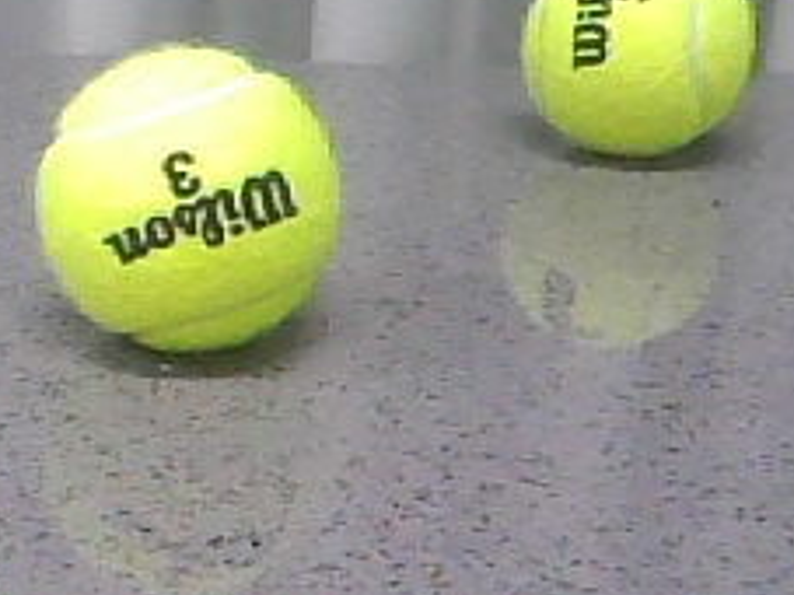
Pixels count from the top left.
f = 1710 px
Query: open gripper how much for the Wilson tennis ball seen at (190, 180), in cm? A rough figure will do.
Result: approximately 6 cm
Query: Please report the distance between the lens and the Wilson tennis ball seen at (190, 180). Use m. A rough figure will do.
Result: approximately 0.36 m
